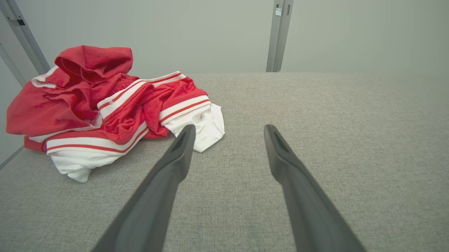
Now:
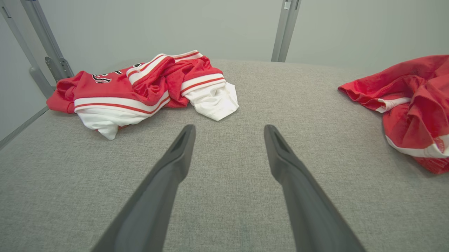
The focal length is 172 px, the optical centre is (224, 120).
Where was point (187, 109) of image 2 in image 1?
[168, 139]
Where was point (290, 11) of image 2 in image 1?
[282, 16]
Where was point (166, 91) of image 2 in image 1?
[143, 123]
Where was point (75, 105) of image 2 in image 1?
[47, 147]
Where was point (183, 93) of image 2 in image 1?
[163, 123]
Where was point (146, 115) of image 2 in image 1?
[118, 154]
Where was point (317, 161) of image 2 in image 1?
hidden
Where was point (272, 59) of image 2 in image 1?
[267, 69]
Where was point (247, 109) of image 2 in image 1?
[235, 134]
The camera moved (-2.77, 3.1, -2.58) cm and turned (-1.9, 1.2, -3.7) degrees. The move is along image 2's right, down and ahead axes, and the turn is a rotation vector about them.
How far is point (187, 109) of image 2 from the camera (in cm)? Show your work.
Same point in image 1: (168, 139)
Lens distortion: small
Corrected for the turn = (168, 139) rotated by (1.9, -1.2, 3.7) degrees = (163, 130)
Shift in x = 163 - 187 = -24 px
Pixels from centre = 163 - 224 = -61 px
Depth = (focal length * move right - pixels from centre * move ahead) / shift = (172 * (-2.77) - (-61) * (-2.58)) / (-24) = (-476.44 - 157.38) / (-24) = -633.82 / (-24) = 26.4 cm
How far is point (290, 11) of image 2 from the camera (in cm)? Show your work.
Same point in image 1: (282, 16)
Lens distortion: small
Corrected for the turn = (282, 16) rotated by (1.9, -1.2, 3.7) degrees = (286, 13)
Shift in x = 286 - 290 = -4 px, too small to triangulate
Depth by eye: about 66.9 cm
